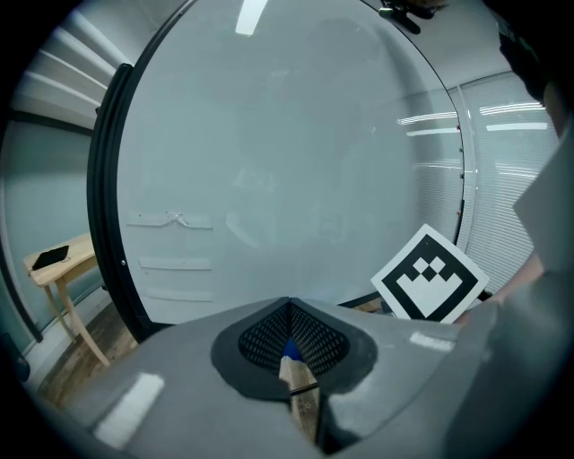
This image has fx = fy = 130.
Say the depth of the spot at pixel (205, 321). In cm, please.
6.1 centimetres
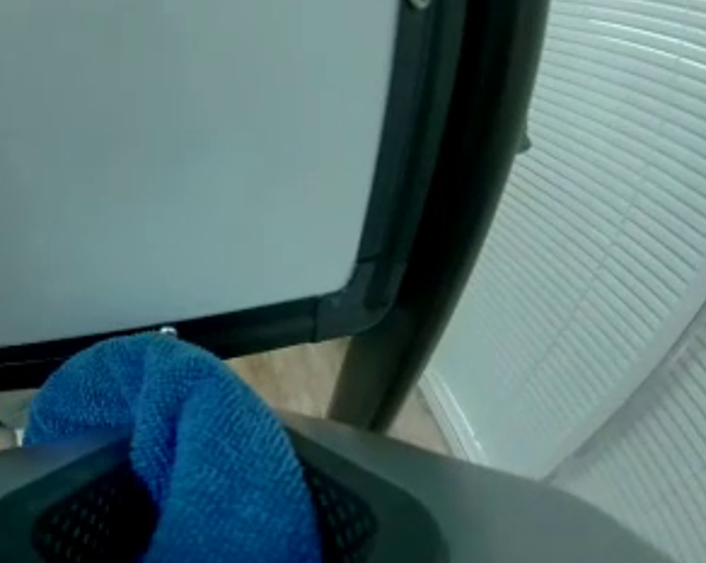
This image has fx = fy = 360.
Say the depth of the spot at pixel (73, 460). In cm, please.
6.1 centimetres
